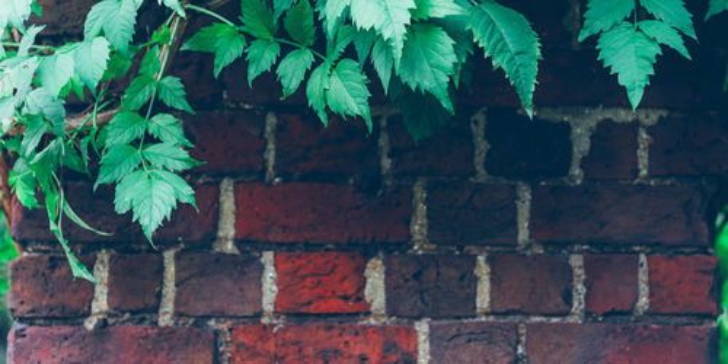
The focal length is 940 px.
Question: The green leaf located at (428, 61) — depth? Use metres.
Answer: around 0.950 meters

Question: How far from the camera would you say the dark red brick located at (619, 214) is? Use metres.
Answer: around 1.146 meters

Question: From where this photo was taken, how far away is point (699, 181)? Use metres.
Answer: around 1.151 meters

